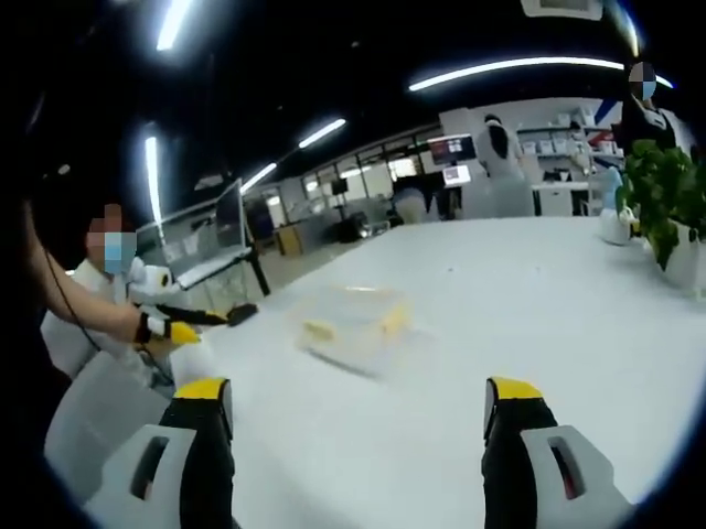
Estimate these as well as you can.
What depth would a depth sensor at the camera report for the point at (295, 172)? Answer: Approximately 4.99 m
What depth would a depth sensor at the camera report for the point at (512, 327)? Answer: Approximately 0.27 m
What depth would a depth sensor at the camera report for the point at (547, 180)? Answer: Approximately 2.86 m
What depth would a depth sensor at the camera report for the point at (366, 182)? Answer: Approximately 5.06 m
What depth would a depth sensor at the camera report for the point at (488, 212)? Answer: Approximately 1.63 m
